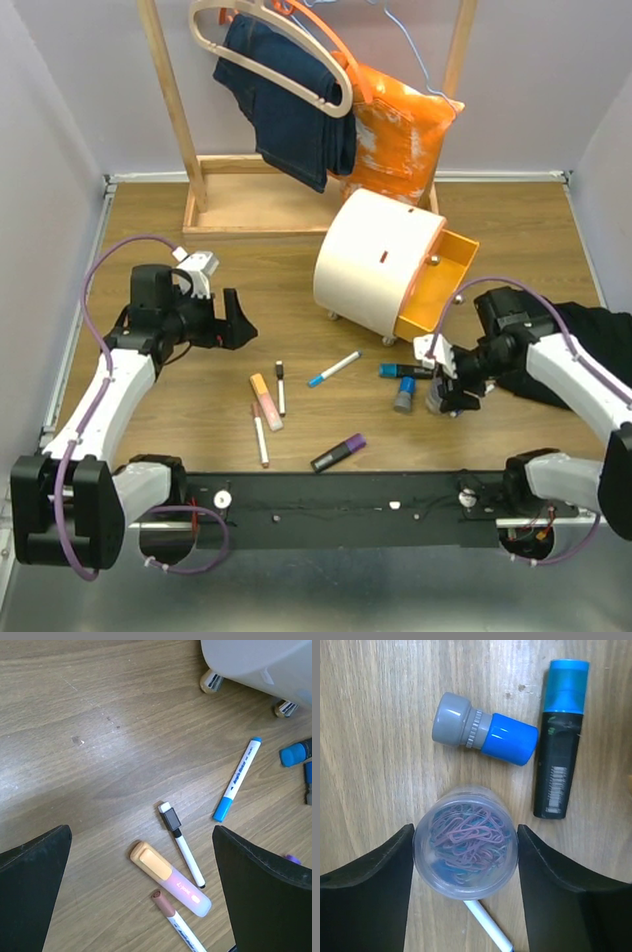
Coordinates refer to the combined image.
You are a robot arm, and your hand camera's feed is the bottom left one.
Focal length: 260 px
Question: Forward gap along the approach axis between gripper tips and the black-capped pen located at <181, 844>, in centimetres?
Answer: 6.0

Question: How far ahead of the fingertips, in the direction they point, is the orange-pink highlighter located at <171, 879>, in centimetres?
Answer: 2.5

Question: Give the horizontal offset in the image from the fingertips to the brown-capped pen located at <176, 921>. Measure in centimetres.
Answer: 3.3 to the right

